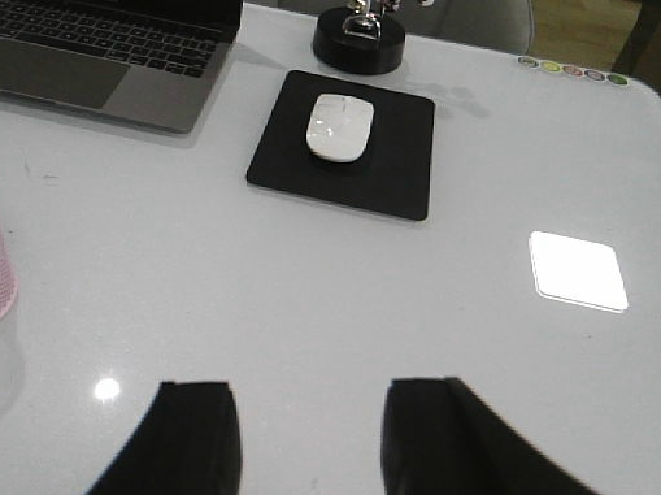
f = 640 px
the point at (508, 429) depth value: 9.4 cm
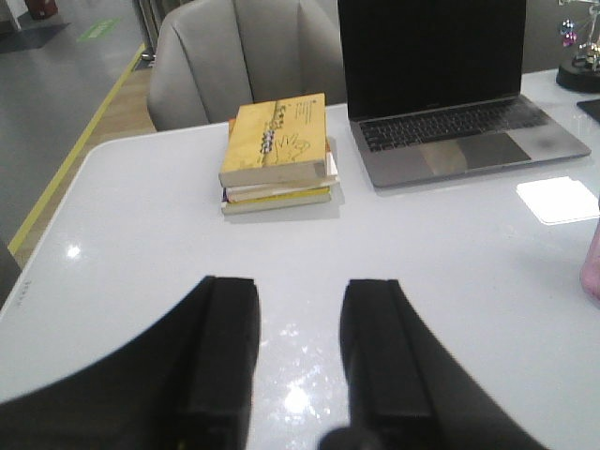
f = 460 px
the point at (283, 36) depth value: 108.1 cm
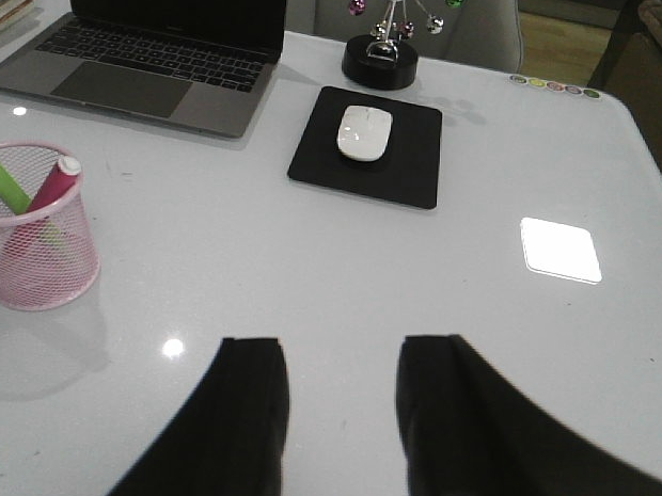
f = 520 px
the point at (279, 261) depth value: 47.8 cm
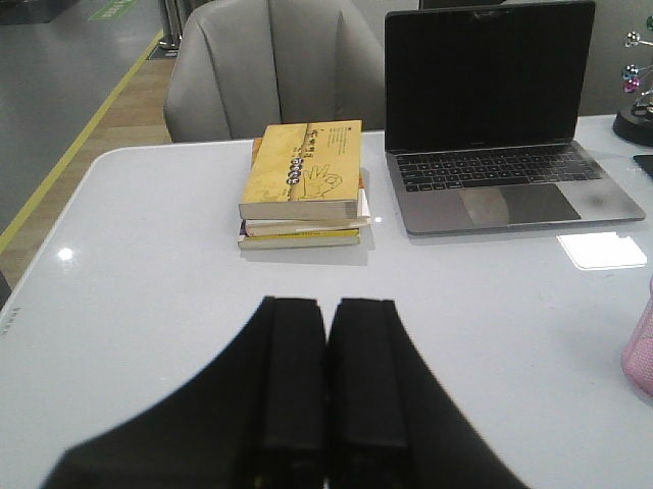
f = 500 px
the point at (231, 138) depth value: 110.3 cm
